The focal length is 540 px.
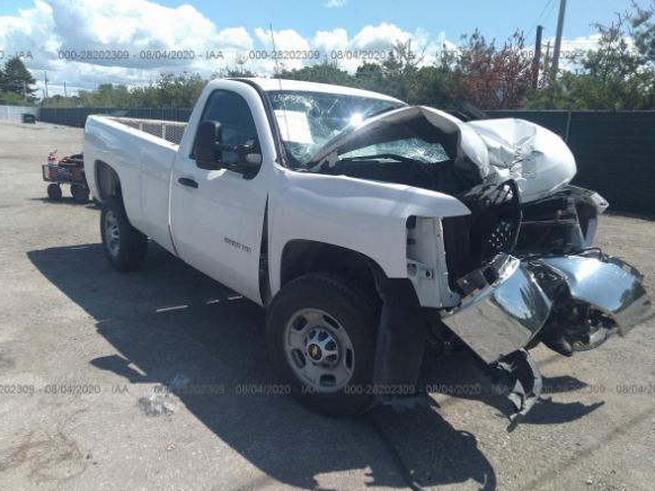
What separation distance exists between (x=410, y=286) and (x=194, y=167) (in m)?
2.34

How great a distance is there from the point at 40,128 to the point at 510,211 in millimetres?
56580

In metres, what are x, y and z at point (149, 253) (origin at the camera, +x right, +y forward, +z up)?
(-2.38, 7.31, -0.11)

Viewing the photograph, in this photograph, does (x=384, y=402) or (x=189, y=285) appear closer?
(x=384, y=402)

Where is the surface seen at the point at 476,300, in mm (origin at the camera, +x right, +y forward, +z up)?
(779, 2825, -286)

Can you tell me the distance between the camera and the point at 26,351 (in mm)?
4365

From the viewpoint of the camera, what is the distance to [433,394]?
3915 mm

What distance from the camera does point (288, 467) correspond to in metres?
3.04

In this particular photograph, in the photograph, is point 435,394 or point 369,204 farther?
point 435,394

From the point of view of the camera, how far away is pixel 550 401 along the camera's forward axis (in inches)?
152

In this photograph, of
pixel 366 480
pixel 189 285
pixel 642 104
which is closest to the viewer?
pixel 366 480

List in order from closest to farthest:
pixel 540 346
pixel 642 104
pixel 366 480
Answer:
pixel 366 480 < pixel 540 346 < pixel 642 104

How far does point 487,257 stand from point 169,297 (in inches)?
139

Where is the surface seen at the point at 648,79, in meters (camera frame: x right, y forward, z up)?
(9.00, 15.12, 4.66)

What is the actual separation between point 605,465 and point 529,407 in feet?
2.32

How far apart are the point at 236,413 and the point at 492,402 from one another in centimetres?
178

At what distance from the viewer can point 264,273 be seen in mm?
3944

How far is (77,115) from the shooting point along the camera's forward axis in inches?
2527

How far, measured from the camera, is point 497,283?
113 inches

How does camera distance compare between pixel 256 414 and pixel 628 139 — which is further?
pixel 628 139

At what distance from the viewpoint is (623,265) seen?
380cm

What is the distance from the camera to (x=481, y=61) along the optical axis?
2052 cm

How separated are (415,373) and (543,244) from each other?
1642 millimetres
